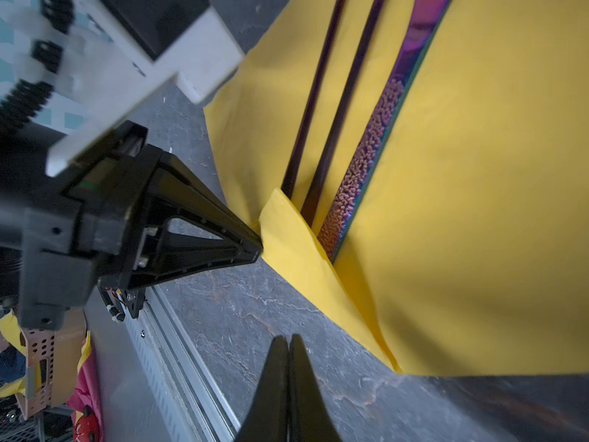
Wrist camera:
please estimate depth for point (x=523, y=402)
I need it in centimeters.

9

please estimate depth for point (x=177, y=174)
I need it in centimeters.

14

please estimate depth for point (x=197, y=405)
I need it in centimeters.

25

